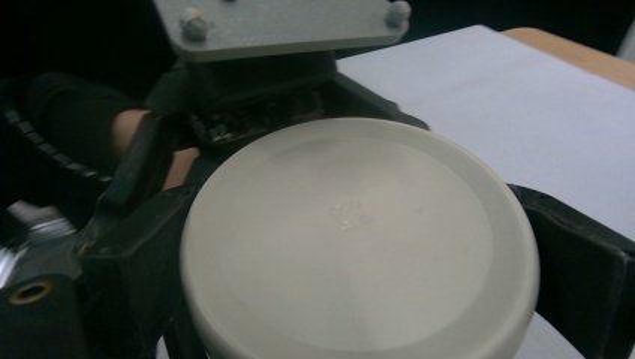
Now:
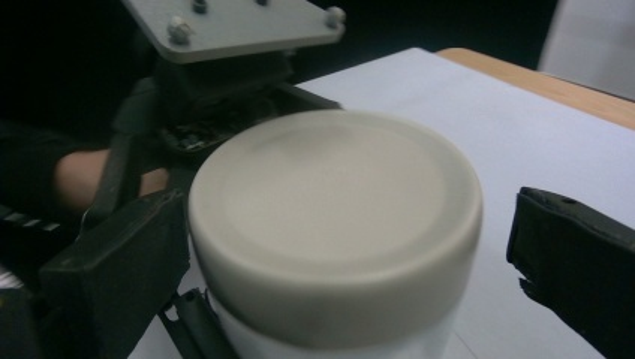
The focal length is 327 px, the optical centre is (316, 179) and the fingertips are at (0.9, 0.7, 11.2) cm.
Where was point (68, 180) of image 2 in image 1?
[122, 135]
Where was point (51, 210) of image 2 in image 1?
[108, 162]
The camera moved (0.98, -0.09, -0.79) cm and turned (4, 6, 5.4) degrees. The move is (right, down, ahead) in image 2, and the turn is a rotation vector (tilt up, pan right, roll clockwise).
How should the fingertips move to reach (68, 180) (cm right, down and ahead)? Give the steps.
Match in image 1: (122, 135)
Lens distortion: small
Without the rotation = (122, 135) rotated by (-4, -6, -5.4) degrees = (71, 177)
Parallax in x = 71 - 68 = 3 px, too small to triangulate
Depth ≈ 20.3 cm
Right of the camera ≈ -15.6 cm
Down from the camera ≈ 0.1 cm
Offset = (right, down, depth) - fingertips = (-15.6, 0.1, 20.3) - (0.9, 0.7, 11.2) = (-16.5, -0.6, 9.1) cm
Between the fingers? no
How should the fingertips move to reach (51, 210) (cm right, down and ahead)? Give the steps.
Match in image 1: (108, 162)
Lens distortion: small
Without the rotation = (108, 162) rotated by (-4, -6, -5.4) degrees = (56, 207)
Parallax in x = 56 - 51 = 5 px, too small to triangulate
Depth ≈ 21.0 cm
Right of the camera ≈ -17.3 cm
Down from the camera ≈ 2.0 cm
Offset = (right, down, depth) - fingertips = (-17.3, 2.0, 21.0) - (0.9, 0.7, 11.2) = (-18.2, 1.3, 9.8) cm
Between the fingers? no
